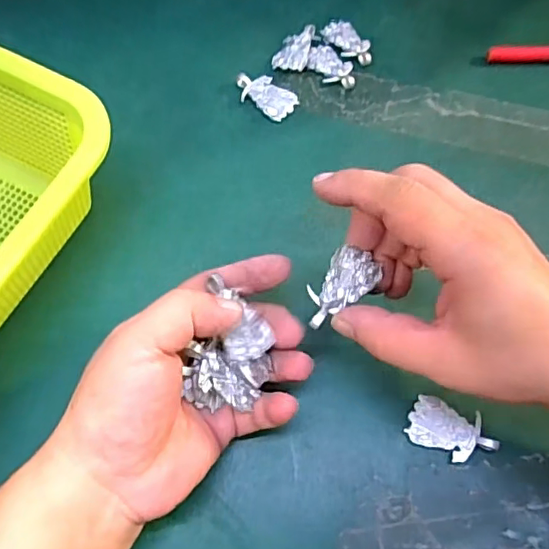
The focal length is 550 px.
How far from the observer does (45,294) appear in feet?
1.001

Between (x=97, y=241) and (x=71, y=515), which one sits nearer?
(x=71, y=515)

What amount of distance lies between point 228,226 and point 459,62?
0.201m

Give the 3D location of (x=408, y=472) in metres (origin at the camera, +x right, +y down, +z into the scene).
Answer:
(0.066, 0.098, 0.272)

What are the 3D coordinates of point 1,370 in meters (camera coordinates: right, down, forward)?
(-0.144, 0.051, 0.289)

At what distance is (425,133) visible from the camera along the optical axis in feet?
1.158

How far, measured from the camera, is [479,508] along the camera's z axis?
0.264m

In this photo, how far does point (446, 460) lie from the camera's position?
10.73 inches

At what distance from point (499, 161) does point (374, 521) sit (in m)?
0.226

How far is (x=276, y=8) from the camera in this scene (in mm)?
398

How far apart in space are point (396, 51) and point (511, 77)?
0.080 m

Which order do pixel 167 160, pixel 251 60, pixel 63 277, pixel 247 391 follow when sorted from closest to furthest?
pixel 247 391 → pixel 63 277 → pixel 167 160 → pixel 251 60

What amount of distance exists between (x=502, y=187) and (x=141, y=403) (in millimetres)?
252

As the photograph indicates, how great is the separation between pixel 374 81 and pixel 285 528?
282 millimetres

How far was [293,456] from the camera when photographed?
27.5 cm

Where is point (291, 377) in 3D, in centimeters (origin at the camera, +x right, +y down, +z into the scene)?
(0.8, 4.7, 25.2)

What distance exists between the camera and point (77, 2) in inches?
16.01

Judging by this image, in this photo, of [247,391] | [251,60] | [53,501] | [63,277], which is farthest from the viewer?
[251,60]

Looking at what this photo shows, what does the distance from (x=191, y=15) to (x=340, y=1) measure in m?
0.108

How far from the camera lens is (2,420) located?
28.2 cm

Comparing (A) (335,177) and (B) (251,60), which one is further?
(B) (251,60)

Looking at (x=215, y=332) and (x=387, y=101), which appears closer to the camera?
(x=215, y=332)

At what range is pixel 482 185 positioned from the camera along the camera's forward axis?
0.338m
